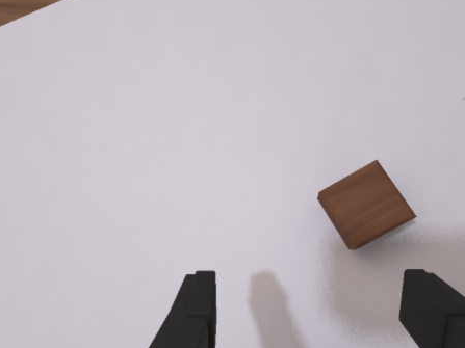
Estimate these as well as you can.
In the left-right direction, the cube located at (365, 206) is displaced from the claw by 1 inch to the right.
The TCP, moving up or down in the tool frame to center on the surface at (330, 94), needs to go 2 inches up.
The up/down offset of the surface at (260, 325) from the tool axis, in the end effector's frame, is 2 inches down.
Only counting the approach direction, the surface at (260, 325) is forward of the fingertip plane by 2 inches.
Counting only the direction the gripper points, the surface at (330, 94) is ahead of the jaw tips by 3 inches.
